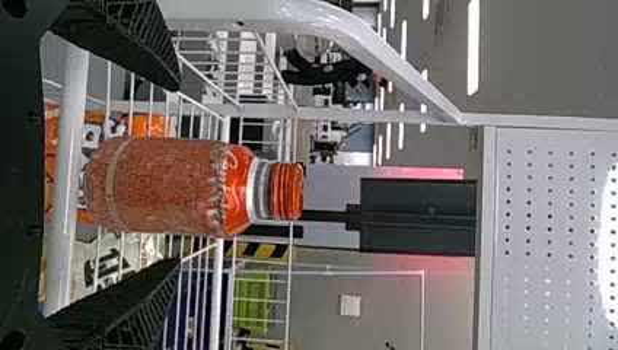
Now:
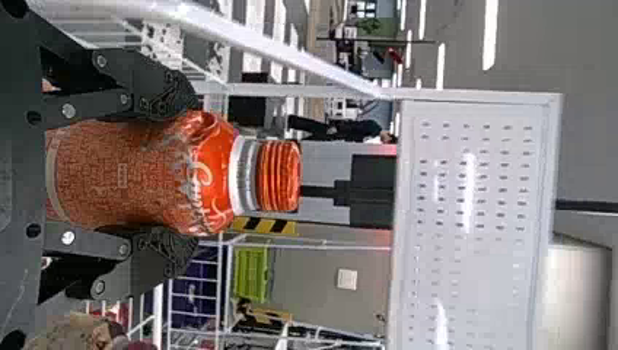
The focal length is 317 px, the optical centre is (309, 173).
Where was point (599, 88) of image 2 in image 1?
[584, 113]
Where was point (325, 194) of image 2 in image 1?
[338, 218]
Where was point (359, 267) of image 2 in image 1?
[363, 293]
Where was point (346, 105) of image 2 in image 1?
[331, 128]
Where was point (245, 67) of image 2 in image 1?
[239, 89]
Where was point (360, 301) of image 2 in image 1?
[365, 328]
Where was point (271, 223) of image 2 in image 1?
[271, 249]
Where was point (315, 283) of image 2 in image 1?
[317, 311]
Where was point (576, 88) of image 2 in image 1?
[561, 113]
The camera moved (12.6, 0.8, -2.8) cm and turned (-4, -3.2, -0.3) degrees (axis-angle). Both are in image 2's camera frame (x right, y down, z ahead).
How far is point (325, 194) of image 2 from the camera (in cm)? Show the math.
Match in image 1: (338, 218)
Lens distortion: small
Corrected for the turn = (338, 218) rotated by (4, 3.2, 0.3) degrees = (356, 196)
Parallax in x = 356 - 325 = 31 px
Pixels from centre = 356 - 309 = 47 px
Depth = (focal length · move right - pixels from centre · move ahead) / parallax = (317 · 12.6 - 47 · (-2.8)) / 31 = (3994.2 - (-131.6)) / 31 = 4125.8 / 31 = 133.1 cm
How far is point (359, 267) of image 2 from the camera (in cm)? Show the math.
Match in image 1: (363, 293)
Lens distortion: small
Corrected for the turn = (363, 293) rotated by (4, 3.2, 0.3) degrees = (379, 270)
Parallax in x = 379 - 359 = 20 px
Pixels from centre = 379 - 309 = 70 px
Depth = (focal length · move right - pixels from centre · move ahead) / parallax = (317 · 12.6 - 70 · (-2.8)) / 20 = (3994.2 - (-196)) / 20 = 4190.2 / 20 = 209.5 cm
